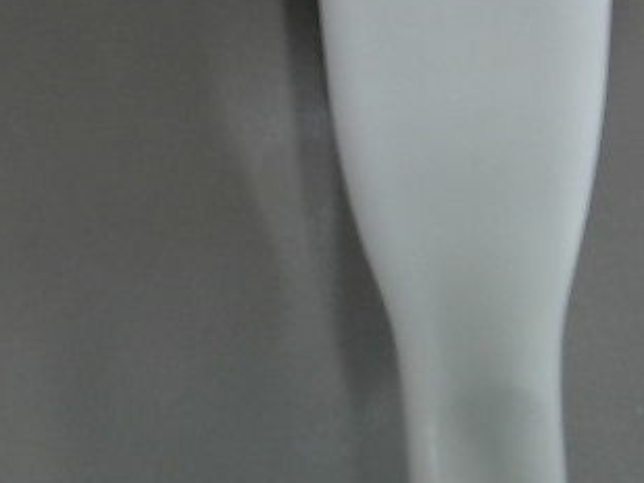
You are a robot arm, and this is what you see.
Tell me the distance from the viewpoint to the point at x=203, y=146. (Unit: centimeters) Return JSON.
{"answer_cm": 18.9}
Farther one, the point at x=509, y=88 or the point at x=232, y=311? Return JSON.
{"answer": "point at x=232, y=311"}
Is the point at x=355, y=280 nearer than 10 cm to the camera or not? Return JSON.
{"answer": false}
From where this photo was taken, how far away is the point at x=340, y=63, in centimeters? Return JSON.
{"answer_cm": 16.8}
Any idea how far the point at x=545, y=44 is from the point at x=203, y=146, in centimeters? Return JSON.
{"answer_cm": 6.9}
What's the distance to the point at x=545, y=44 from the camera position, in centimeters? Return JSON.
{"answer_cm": 16.4}
